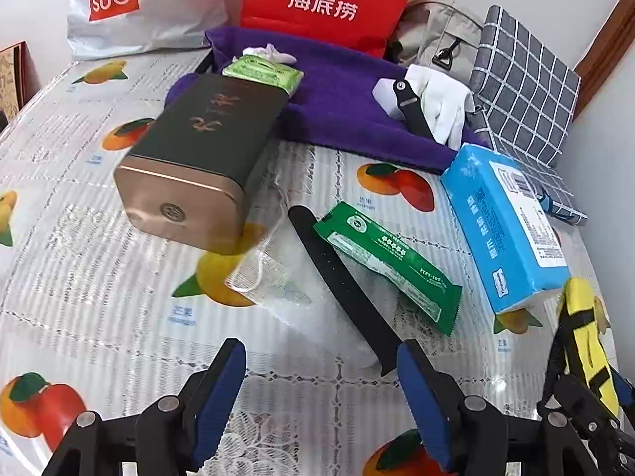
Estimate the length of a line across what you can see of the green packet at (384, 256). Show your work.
Physical size ≈ 12.6 cm
Edge pixels: (328, 212), (456, 313)
Apparent size = √((456 - 328)² + (313 - 212)²) = 163 px
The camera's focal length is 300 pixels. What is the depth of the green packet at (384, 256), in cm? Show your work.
Depth = focal length · physical size / apparent size = 300 · 12.6 / 163 = 23.2 cm
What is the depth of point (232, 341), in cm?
11.0
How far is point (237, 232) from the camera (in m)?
0.174
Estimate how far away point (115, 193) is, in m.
0.188
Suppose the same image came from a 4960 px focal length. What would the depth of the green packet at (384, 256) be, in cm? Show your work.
Depth = focal length · physical size / apparent size = 4960 · 12.6 / 163 = 383.4 cm
